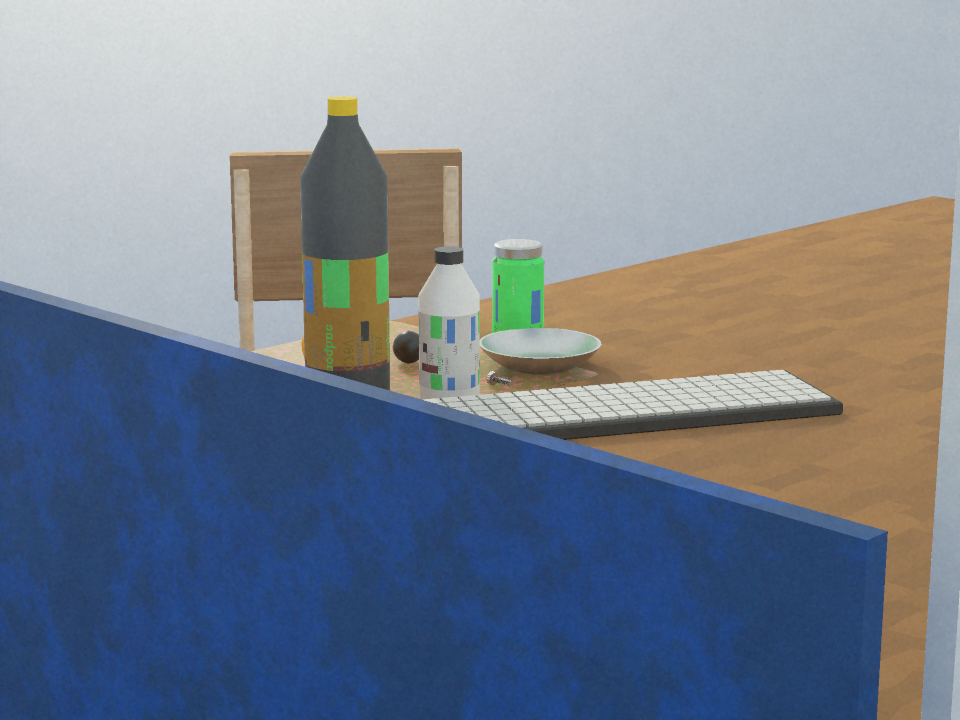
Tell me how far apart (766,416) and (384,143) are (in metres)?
3.047

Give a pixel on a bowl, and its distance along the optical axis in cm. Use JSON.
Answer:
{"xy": [540, 349], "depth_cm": 211.7}

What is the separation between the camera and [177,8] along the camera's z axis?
4667 millimetres

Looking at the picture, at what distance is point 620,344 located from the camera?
85.56 inches

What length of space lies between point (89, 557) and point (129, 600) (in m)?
0.060

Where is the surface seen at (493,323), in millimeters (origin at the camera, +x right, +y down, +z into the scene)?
(16, -42, 2186)

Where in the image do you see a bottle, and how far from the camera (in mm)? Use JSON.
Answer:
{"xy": [346, 252], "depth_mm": 1875}

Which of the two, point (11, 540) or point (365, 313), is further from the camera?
point (365, 313)

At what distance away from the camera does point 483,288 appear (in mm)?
4934

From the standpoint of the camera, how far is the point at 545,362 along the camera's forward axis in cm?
200.8

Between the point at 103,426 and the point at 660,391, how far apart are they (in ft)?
2.060

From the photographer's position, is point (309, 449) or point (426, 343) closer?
point (309, 449)

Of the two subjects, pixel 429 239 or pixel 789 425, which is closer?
pixel 789 425

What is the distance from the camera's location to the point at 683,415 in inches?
72.65

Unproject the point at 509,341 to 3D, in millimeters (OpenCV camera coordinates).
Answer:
(33, -21, 2115)

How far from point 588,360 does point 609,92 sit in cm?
282.7

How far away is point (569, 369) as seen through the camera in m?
2.047

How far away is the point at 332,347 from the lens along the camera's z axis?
6.238ft

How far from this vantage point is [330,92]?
15.617ft
